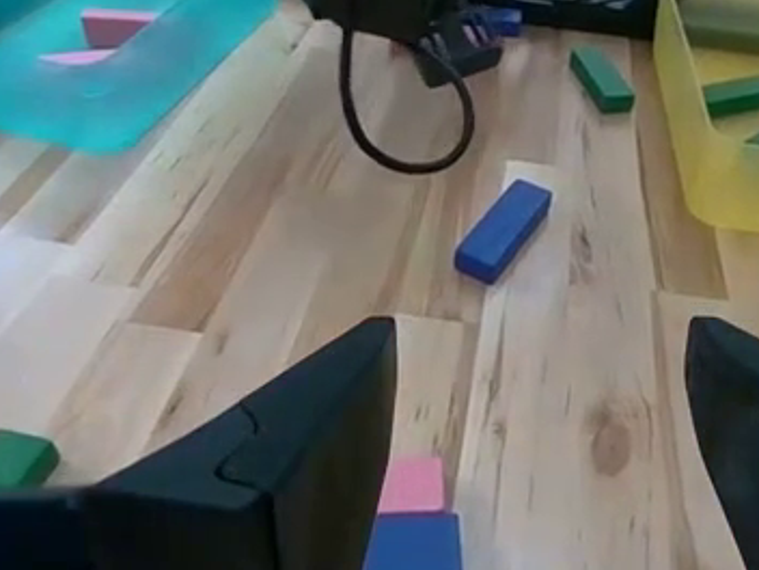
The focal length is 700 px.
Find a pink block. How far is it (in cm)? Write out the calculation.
Position in the image: (410, 493)
Endpoints: (411, 458), (411, 512)
Apparent size = 512 - 458 = 54 px
True size: about 2.1 cm
Distance from the camera = focal length * true size / apparent size = 700 * 2.1 / 54 = 27.2 cm
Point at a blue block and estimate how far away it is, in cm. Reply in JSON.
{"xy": [507, 225], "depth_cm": 39.1}
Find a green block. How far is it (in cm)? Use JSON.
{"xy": [14, 463], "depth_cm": 26.5}
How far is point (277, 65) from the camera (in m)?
0.53
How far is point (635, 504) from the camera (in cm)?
29.0
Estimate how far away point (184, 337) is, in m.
0.33
